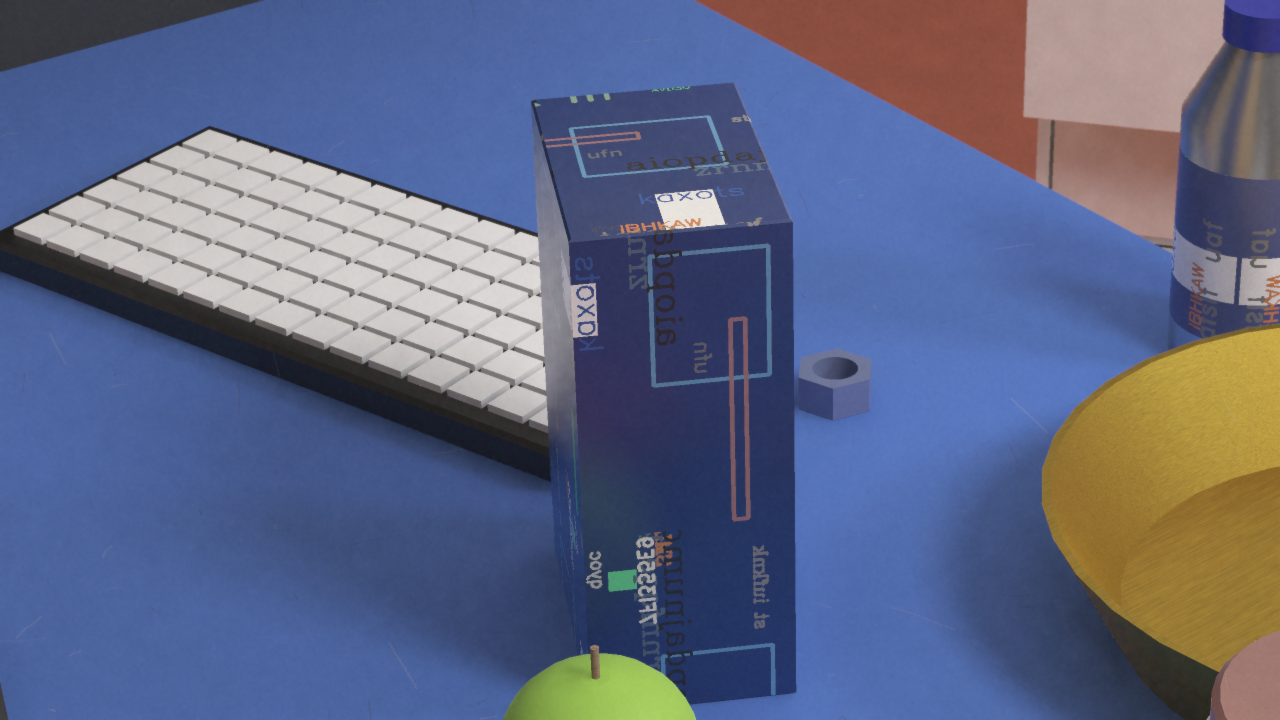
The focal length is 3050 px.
the keyboard @ x=313, y=284 compared to the box @ x=670, y=384, nearer: the box
real distance the keyboard @ x=313, y=284 to the box @ x=670, y=384: 308 mm
pixel x=687, y=268 / pixel x=606, y=325 distance: 29 mm
deeper object, the nut @ x=835, y=384 vs pixel x=1142, y=96: pixel x=1142, y=96
pixel x=1253, y=396 camera distance: 1053 mm
proximity winner pixel x=606, y=325 vs pixel x=202, y=178: pixel x=606, y=325
